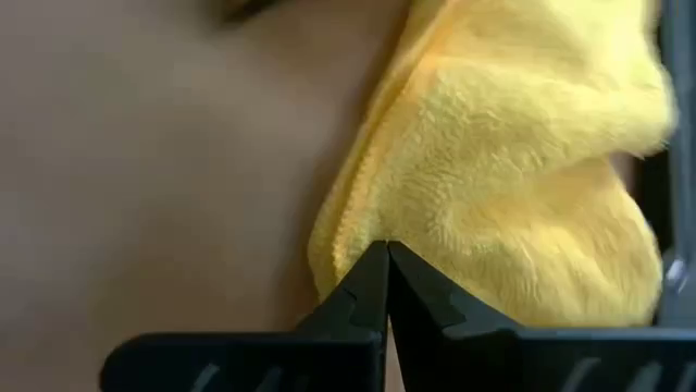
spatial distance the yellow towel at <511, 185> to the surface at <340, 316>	0.082 m.
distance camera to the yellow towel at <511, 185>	0.117 m.
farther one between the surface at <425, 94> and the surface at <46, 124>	The surface at <425, 94>.
